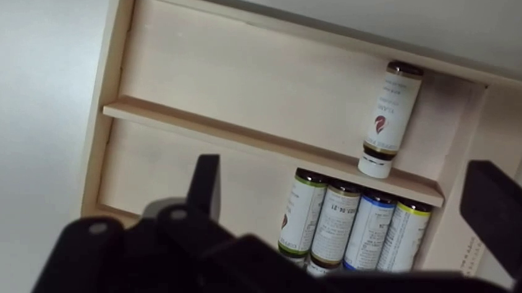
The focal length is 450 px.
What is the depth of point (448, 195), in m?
0.313
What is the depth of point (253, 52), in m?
0.321
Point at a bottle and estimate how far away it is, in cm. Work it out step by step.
Pixel: (403, 74)
Opposite edges: (372, 176), (407, 64)
Apparent size = √((407 − 372)² + (176 − 64)²) = 117 px
Real size ≈ 8.0 cm
Depth = focal length × real size ÷ apparent size = 450 × 8.0 ÷ 117 = 30.8 cm
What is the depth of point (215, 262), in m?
0.091
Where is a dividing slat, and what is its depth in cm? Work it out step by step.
Pixel: (151, 115)
Opposite edges: (111, 103), (441, 194)
Apparent size = √((441 − 111)² + (194 − 103)²) = 342 px
Real size ≈ 24.3 cm
Depth = focal length × real size ÷ apparent size = 450 × 24.3 ÷ 342 = 32.0 cm
